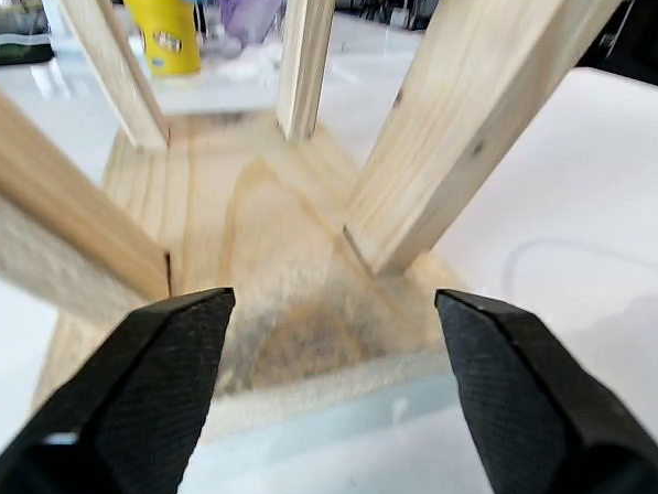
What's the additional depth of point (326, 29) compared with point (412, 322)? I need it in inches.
4.5 inches
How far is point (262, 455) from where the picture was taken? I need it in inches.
4.4 inches
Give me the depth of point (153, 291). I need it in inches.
4.2 inches
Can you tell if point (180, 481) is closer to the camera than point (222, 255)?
yes
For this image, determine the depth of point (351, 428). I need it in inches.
4.6 inches
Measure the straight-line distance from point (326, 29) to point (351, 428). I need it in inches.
9.3 inches
